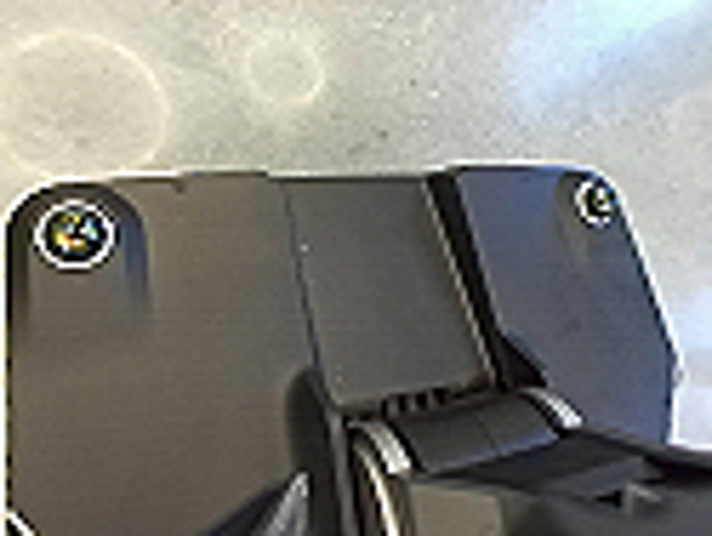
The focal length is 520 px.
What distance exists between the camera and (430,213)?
584mm

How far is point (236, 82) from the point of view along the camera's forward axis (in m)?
0.823

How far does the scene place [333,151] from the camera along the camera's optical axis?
2.815 feet

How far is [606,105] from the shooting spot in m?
1.070

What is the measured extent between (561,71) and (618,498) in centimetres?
95.7

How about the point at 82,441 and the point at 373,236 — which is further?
the point at 373,236

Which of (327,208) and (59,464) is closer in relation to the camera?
(59,464)

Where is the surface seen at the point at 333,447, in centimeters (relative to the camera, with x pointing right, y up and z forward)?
(-1.7, -13.4, 38.7)

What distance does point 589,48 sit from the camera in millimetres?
1079

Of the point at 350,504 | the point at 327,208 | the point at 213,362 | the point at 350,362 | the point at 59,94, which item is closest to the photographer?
the point at 350,504

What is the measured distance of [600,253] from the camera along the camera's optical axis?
595mm

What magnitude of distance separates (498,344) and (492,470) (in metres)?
0.199

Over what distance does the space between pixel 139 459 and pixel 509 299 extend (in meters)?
0.369

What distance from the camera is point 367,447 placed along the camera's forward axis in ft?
1.213

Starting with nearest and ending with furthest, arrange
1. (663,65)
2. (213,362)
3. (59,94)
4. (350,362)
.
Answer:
1. (213,362)
2. (350,362)
3. (59,94)
4. (663,65)

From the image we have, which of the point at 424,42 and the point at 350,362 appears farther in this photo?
the point at 424,42

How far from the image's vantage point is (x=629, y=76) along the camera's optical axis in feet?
3.600

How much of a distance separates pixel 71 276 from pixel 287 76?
0.564 meters

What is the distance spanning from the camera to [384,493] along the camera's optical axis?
1.145ft

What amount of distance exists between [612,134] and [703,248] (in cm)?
32.5

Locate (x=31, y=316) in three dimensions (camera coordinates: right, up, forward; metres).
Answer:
(-0.243, -0.036, 0.396)

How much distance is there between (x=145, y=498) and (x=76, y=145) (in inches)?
20.80

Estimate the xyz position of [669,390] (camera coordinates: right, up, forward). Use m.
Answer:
(0.354, -0.138, 0.569)
